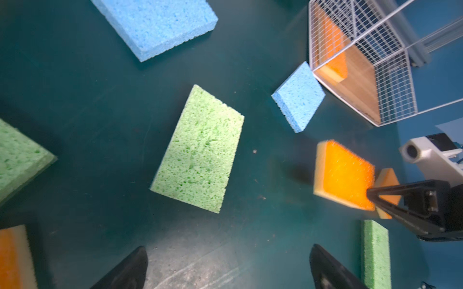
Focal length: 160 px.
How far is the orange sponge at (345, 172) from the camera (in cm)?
21.0
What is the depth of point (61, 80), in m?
0.136
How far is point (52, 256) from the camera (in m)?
0.117
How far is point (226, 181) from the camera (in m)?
0.173
